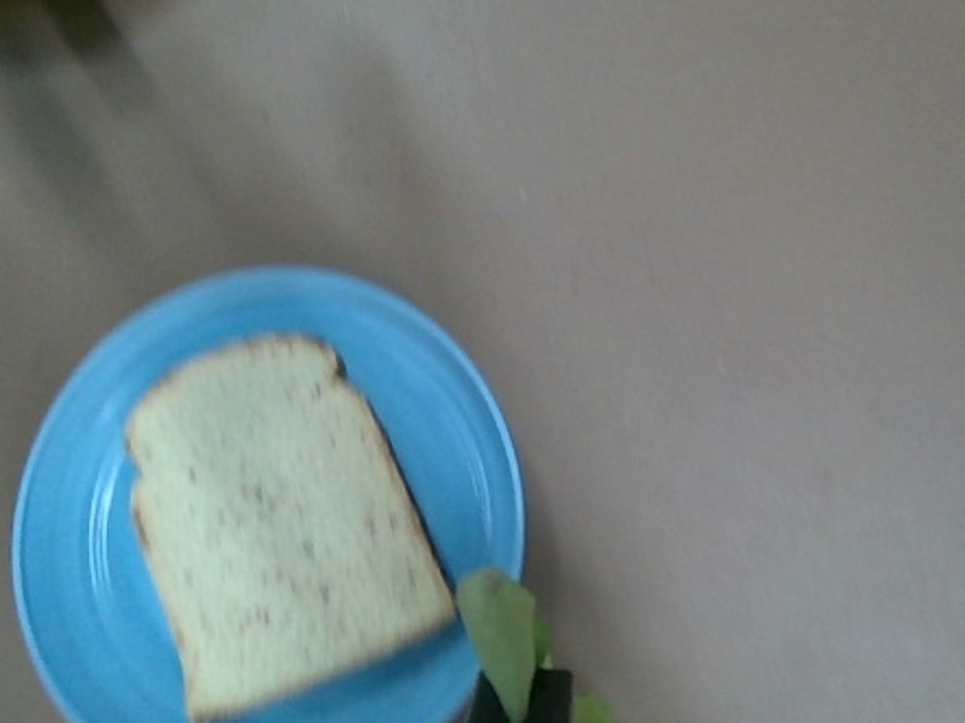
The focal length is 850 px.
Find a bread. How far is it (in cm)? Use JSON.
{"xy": [277, 521], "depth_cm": 31.1}
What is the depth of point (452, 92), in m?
0.358
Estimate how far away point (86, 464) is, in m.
0.327
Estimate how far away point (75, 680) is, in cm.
31.2
